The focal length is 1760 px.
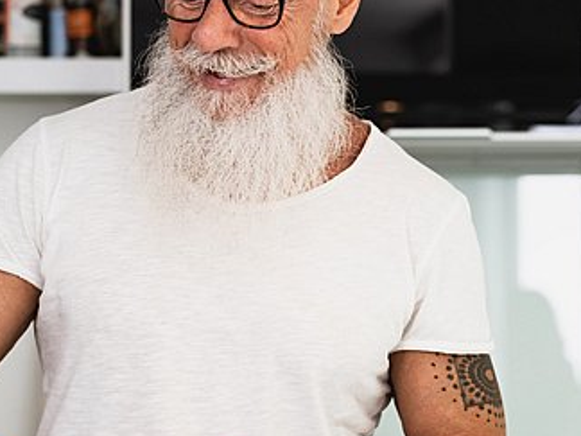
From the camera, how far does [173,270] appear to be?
6.13ft

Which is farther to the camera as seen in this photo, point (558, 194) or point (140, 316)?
point (558, 194)

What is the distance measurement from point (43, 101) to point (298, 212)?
1.58 metres

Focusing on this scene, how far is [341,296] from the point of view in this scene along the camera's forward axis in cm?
188

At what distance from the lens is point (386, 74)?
3.01 m

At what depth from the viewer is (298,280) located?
1877 mm

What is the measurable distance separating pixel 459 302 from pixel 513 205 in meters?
1.54

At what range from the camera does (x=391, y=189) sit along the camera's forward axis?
6.45 ft

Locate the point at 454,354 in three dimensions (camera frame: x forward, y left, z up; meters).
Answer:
(1.92, -0.18, -0.15)

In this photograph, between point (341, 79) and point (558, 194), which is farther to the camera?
point (558, 194)

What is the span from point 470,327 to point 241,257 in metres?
0.27

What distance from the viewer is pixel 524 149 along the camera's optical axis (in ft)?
10.9

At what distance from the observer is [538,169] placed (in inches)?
135

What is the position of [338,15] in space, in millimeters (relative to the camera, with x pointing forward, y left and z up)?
(2036, -55, 233)

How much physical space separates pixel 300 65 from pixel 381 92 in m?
1.04

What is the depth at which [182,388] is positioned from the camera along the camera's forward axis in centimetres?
182

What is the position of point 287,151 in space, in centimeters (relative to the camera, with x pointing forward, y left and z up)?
(195, 0, 7)

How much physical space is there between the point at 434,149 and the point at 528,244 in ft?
0.92

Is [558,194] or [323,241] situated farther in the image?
[558,194]

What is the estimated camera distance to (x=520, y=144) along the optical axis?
3.11 metres

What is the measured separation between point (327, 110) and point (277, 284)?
239 millimetres
